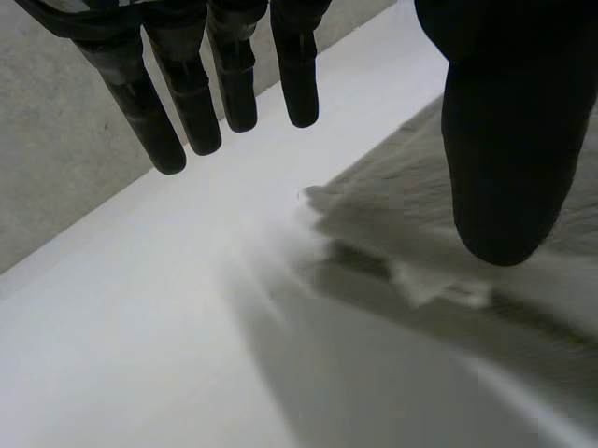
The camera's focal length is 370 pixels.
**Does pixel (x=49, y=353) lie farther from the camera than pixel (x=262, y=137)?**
no

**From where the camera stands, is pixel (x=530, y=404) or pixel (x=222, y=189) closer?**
pixel (x=530, y=404)

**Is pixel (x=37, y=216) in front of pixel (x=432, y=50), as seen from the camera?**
no

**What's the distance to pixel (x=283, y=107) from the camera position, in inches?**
21.2 inches

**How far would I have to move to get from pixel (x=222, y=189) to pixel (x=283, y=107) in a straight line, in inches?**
7.8 inches

